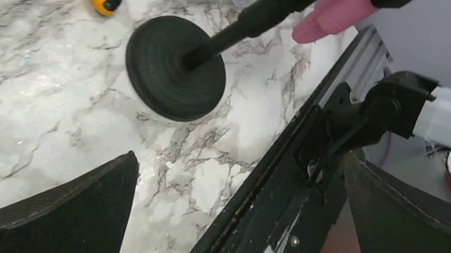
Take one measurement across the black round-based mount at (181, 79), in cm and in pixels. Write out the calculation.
Real size ≈ 10.4 cm
Endpoints: (146, 22), (203, 114)
Size in pixels = √((203 - 146)² + (114 - 22)²) = 108 px
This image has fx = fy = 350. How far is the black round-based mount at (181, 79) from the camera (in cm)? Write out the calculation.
Distance from the camera = focal length × real size / size in pixels = 350 × 10.4 / 108 = 33.7 cm
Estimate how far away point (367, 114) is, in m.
0.436
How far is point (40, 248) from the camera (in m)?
0.082
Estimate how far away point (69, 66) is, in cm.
28.7
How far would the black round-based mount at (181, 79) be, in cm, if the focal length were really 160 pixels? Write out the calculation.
Distance from the camera = focal length × real size / size in pixels = 160 × 10.4 / 108 = 15.4 cm
